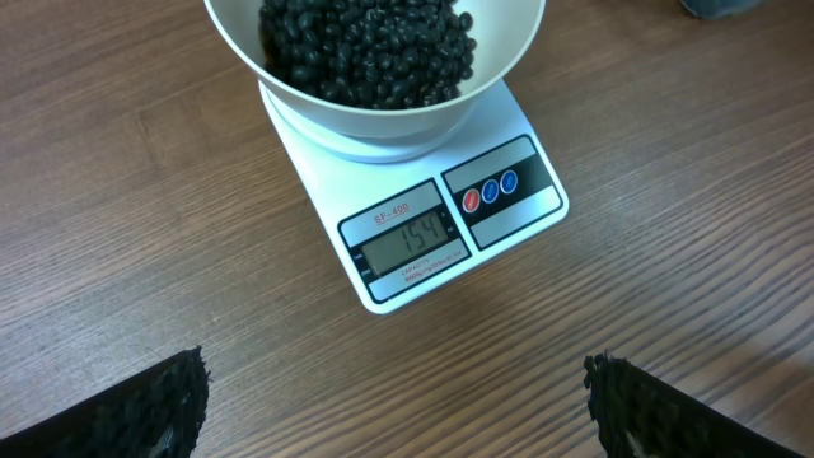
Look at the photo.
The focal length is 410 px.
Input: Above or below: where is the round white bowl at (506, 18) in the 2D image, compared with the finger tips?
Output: above
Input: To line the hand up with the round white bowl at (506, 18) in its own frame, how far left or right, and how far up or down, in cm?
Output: 5.6 centimeters to the right, 7.8 centimeters up
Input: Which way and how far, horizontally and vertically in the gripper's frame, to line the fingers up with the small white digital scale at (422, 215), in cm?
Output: 0.9 centimeters to the right, 3.3 centimeters down
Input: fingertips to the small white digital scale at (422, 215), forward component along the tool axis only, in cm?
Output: 16.4 centimeters
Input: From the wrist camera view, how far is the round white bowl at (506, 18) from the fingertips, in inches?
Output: 8.5 inches
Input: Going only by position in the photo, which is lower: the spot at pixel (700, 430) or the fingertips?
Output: the spot at pixel (700, 430)
